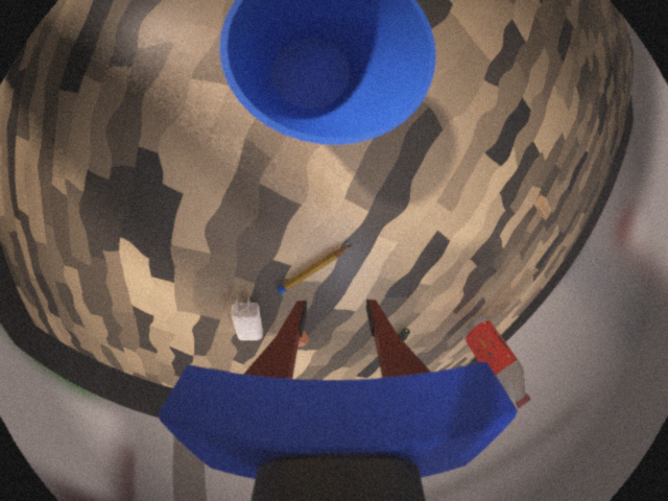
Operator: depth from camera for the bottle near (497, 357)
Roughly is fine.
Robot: The bottle near (497, 357) sits about 32 cm away.
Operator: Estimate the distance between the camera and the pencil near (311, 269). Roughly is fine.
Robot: Maybe 23 cm.
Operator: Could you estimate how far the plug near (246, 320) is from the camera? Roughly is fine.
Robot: The depth is 23 cm.
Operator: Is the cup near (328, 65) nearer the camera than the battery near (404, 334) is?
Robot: Yes
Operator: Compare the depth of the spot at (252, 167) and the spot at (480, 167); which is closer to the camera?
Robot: The spot at (252, 167) is nearer the lens.
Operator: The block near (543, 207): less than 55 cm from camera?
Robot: Yes
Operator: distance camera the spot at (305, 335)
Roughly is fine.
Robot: Somewhere near 28 cm.
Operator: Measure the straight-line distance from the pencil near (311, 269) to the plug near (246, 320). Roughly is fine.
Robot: Just about 9 cm.
